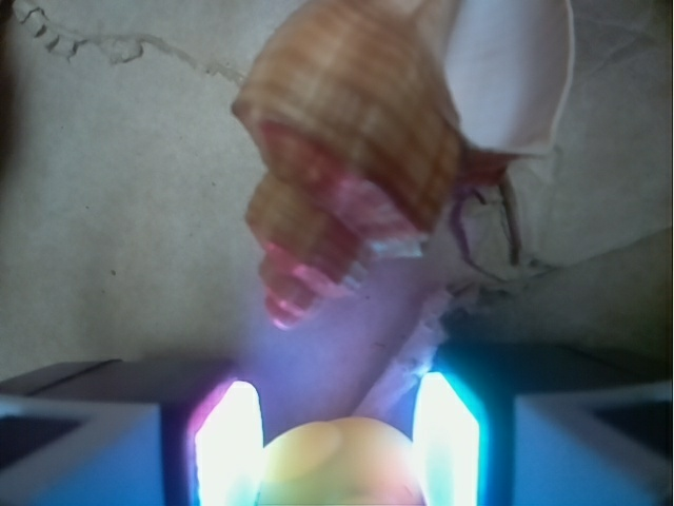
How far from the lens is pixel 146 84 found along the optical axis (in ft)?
0.199

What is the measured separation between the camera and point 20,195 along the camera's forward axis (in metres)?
0.067

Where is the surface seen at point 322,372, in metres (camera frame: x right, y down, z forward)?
(0.000, 0.021, 0.065)

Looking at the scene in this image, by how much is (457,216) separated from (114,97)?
0.065 m

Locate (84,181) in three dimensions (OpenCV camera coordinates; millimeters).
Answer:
(-46, -15, 65)

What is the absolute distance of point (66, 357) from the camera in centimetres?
7.1

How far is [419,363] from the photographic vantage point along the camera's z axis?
0.201 feet

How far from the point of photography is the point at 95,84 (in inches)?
2.43

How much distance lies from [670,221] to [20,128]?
121 millimetres

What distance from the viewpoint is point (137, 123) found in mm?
62

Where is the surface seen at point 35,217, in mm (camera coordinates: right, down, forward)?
(-59, -8, 67)

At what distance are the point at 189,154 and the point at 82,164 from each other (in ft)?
0.074

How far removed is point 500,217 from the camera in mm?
55

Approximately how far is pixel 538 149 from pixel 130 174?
71mm

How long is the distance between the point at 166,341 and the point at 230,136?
0.135 feet

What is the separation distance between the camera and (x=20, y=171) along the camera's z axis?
6.6cm

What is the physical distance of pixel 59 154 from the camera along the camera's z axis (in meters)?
0.065

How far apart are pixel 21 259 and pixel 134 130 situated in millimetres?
38
